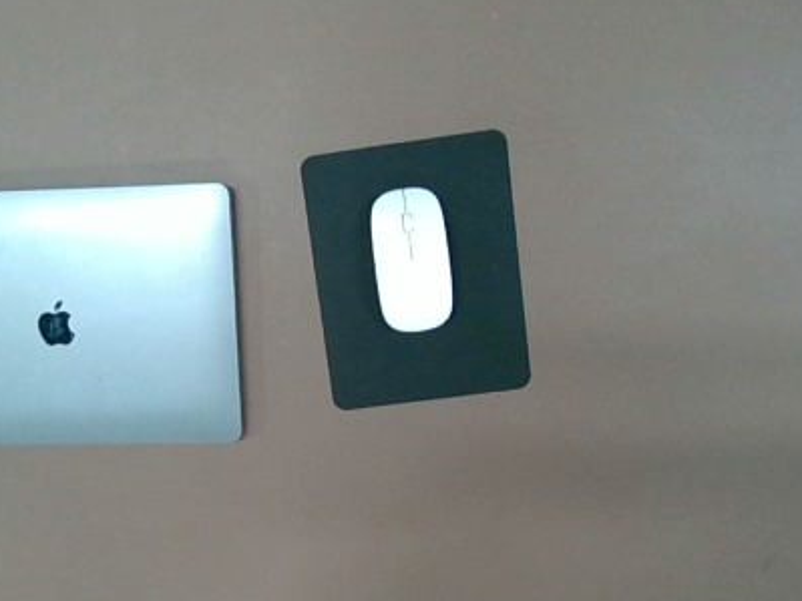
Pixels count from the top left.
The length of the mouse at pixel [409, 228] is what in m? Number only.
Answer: 0.112
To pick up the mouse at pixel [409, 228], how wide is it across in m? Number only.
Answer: 0.060
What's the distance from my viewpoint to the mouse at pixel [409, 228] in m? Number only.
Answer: 0.607
